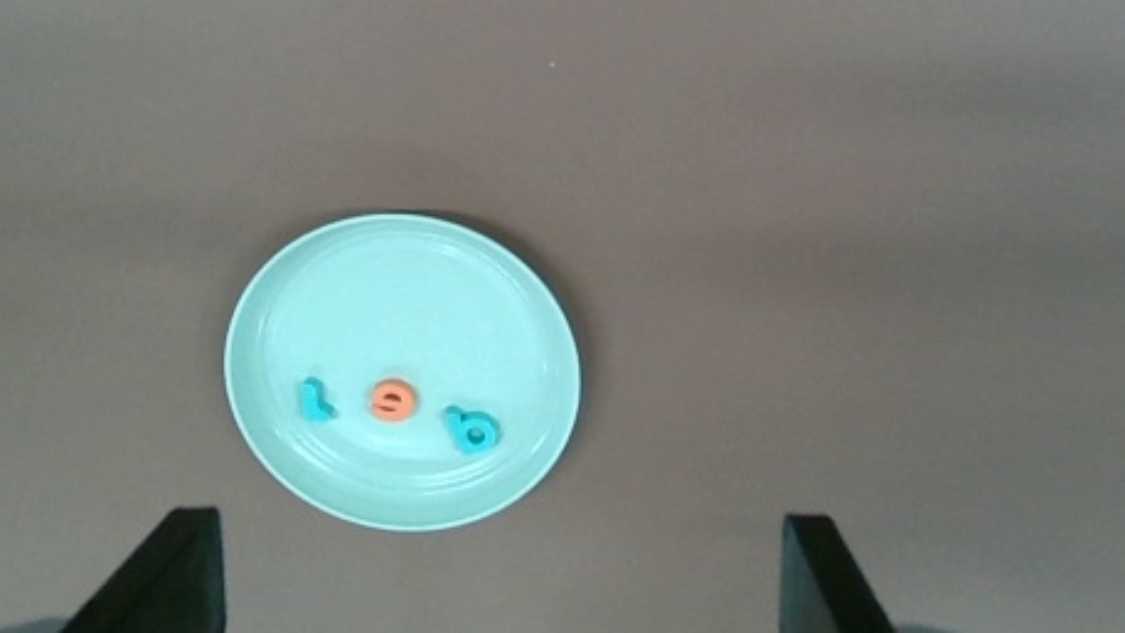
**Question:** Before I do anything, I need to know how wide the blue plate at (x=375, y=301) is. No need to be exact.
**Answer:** 0.20 m

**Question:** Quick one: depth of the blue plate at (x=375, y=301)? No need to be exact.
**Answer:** 0.54 m

